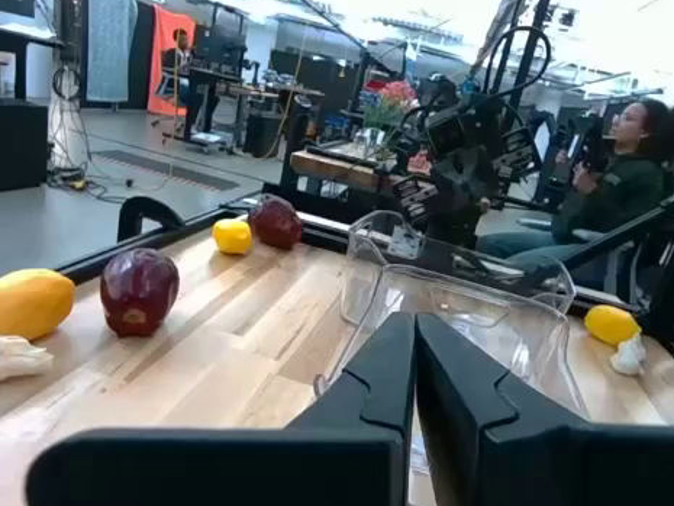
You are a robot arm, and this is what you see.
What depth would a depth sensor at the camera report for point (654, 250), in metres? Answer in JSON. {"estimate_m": 0.73}
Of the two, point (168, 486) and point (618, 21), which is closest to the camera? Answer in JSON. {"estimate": "point (168, 486)"}
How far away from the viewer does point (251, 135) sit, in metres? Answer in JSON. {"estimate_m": 5.27}
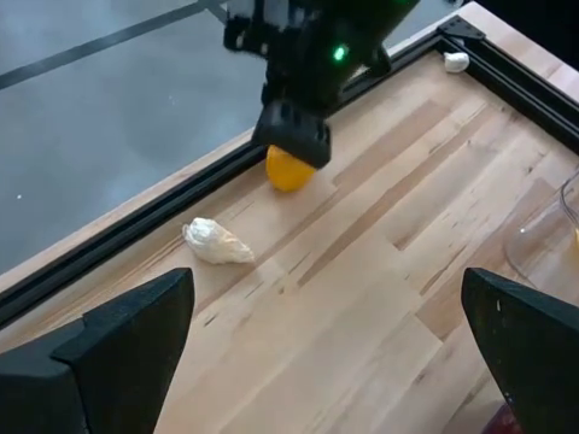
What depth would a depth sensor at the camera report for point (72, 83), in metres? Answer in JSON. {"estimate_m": 1.61}
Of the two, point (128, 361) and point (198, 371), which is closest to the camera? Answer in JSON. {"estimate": "point (128, 361)"}
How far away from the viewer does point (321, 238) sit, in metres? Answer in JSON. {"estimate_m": 0.42}
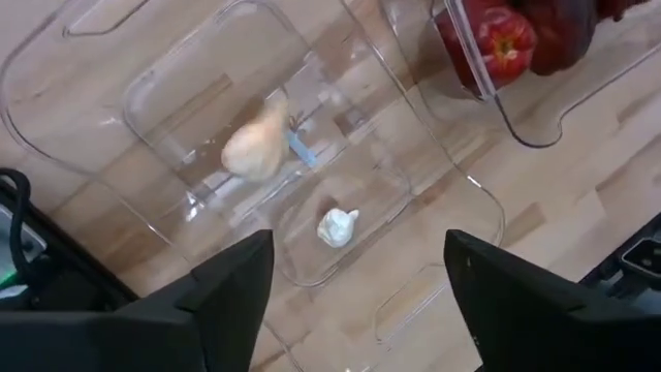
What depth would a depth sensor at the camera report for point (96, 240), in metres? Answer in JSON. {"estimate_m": 0.26}
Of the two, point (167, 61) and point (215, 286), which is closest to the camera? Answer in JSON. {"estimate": "point (215, 286)"}
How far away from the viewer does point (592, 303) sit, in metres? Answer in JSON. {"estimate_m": 0.06}
